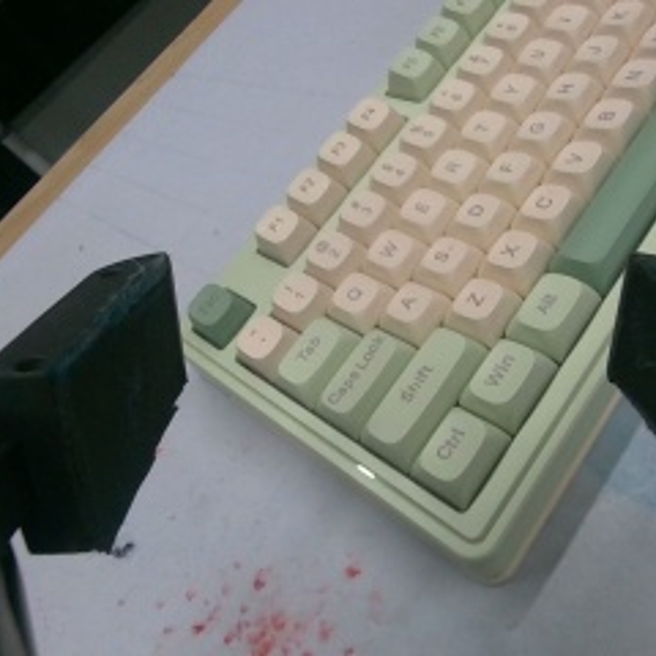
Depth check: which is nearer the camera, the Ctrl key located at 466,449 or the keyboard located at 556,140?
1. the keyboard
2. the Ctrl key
2. the Ctrl key

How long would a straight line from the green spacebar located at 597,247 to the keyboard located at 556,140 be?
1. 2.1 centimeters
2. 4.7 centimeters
2. 4.7 centimeters

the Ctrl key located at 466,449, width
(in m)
0.016 meters

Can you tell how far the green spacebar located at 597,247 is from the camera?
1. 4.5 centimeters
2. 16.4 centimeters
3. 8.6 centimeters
2. 16.4 centimeters

